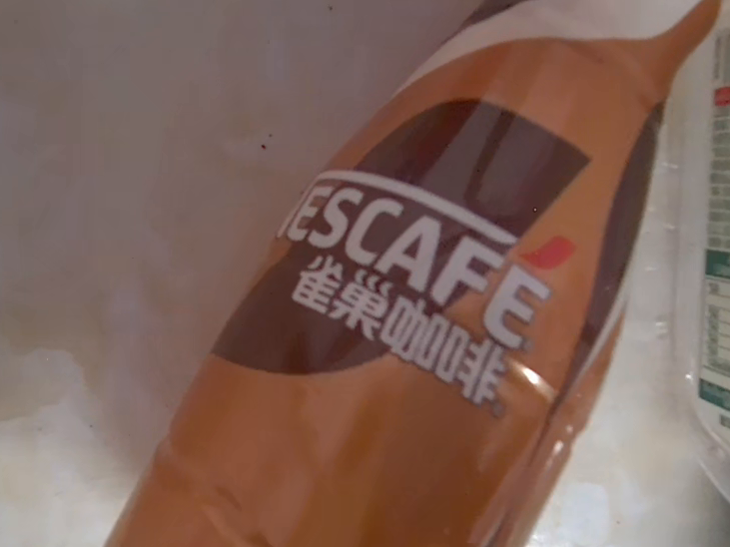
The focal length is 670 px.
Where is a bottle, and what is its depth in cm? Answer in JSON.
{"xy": [333, 506], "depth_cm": 8.4}
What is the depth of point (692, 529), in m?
0.170
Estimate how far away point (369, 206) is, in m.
0.092
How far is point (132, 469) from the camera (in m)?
0.138
